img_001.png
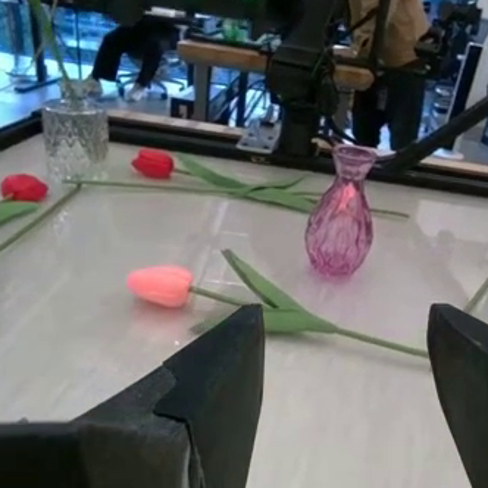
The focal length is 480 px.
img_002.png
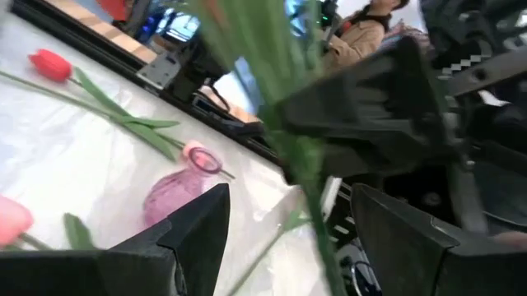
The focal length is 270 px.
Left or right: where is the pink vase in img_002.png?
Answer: Left.
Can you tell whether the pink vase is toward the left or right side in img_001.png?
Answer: Right.
